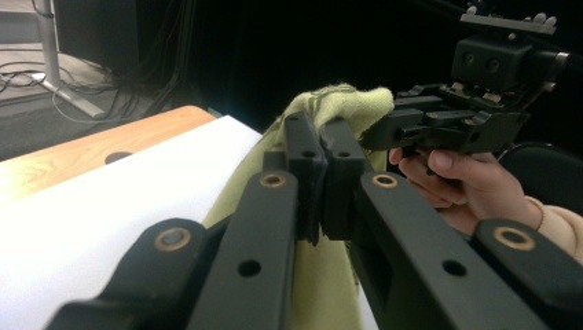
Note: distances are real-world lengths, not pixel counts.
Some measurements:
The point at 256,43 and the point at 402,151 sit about 51.2 inches from each other.
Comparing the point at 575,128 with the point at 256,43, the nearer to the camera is the point at 575,128.
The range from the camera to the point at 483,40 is 8.1 inches.
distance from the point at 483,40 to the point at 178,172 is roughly 16.4 inches
